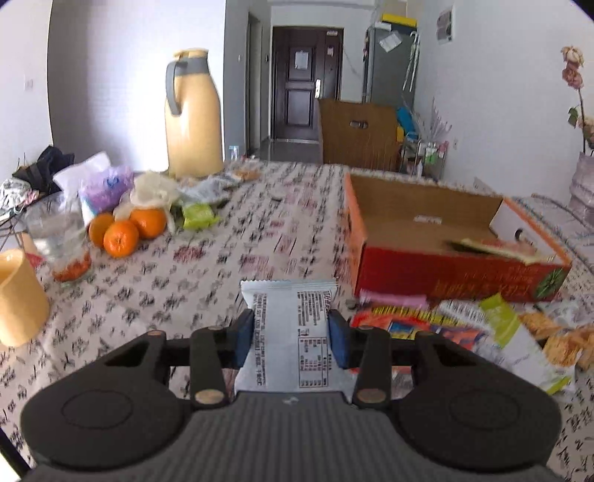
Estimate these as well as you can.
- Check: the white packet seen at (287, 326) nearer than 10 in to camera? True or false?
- true
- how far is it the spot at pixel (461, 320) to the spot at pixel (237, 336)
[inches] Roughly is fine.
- around 7 in
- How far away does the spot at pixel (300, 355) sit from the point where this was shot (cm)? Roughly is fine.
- around 12 cm
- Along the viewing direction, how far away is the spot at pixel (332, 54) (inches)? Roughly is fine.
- around 147 in
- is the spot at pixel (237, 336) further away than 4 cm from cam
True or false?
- true
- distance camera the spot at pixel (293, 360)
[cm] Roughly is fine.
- around 12 cm
